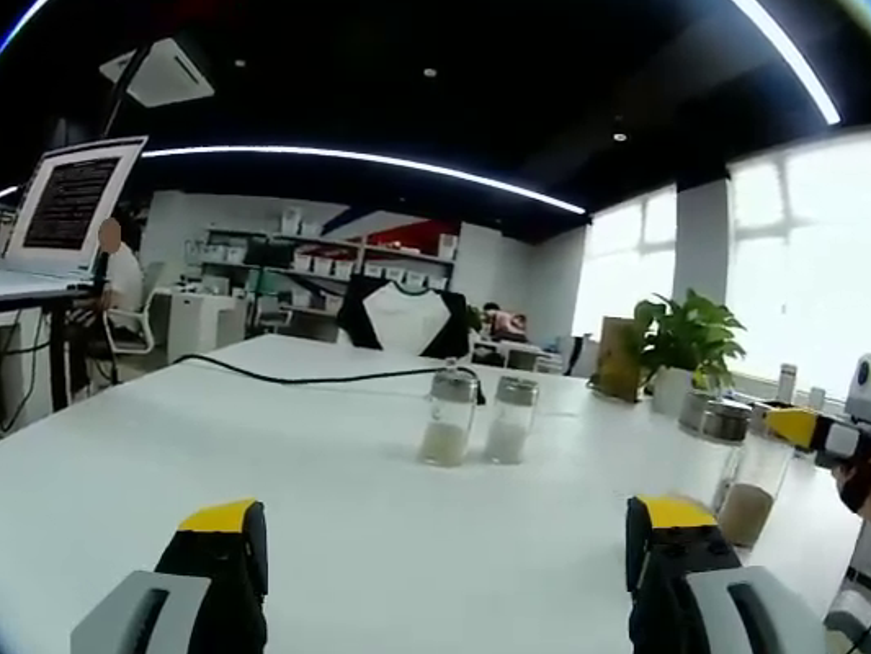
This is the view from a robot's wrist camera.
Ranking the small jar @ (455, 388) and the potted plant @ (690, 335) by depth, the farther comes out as the potted plant.
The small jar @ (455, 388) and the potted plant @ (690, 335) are 32 inches apart.
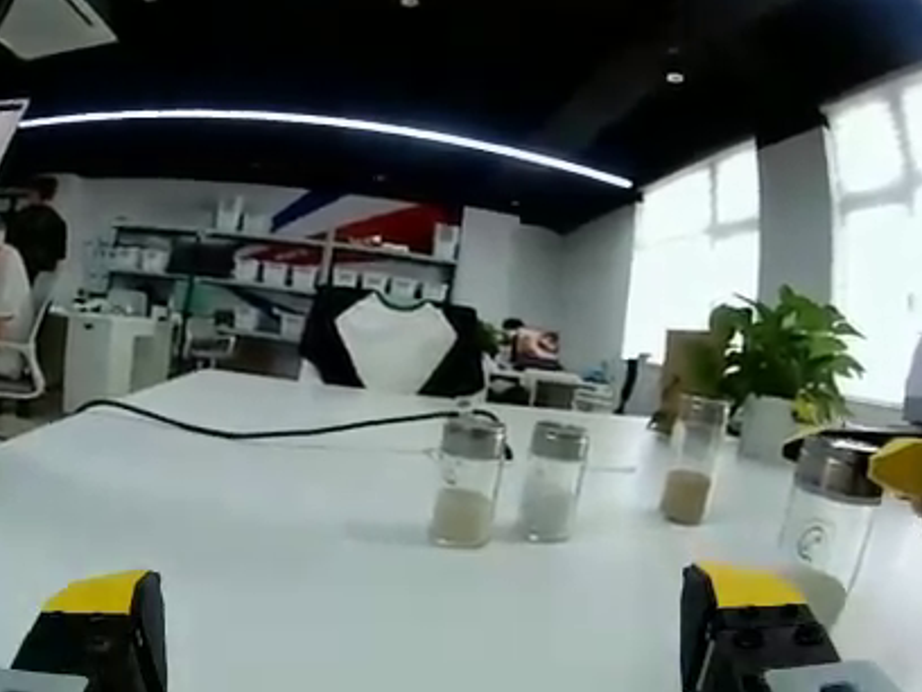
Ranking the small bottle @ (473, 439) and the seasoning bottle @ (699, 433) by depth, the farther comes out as the seasoning bottle.
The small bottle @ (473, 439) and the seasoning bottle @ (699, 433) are 9 inches apart.
